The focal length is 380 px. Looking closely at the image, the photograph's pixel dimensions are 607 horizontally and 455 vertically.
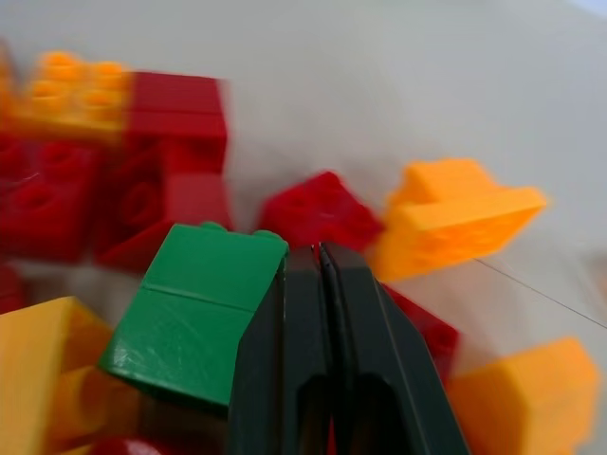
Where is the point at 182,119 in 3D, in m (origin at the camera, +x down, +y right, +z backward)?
(-0.038, -0.041, -0.134)

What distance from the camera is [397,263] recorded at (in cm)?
13.4

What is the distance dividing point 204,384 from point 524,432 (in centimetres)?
8.0

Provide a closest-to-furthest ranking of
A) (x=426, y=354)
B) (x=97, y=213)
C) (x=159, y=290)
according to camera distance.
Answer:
1. (x=426, y=354)
2. (x=159, y=290)
3. (x=97, y=213)

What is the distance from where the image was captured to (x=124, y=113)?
5.18 inches

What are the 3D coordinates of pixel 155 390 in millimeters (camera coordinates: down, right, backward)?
(36, -32, -82)

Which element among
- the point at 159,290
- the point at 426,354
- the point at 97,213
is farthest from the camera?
the point at 97,213

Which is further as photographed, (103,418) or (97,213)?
(97,213)

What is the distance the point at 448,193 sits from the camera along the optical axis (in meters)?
0.14

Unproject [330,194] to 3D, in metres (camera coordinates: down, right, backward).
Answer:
(-0.012, 0.012, -0.139)

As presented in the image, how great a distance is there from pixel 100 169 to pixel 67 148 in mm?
12

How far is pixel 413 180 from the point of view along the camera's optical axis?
5.73 inches

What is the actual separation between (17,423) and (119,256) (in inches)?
2.14

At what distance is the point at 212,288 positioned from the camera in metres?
0.09

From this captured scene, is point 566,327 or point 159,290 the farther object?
point 566,327

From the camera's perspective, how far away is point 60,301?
0.282 feet

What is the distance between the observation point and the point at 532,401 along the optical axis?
0.09 m

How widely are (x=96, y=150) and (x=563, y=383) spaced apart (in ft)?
0.54

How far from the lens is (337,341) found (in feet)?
0.21

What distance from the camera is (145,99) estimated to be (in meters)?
0.14

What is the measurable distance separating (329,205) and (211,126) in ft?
0.17

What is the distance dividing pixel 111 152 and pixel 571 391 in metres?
0.16

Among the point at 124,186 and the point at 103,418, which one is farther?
the point at 124,186
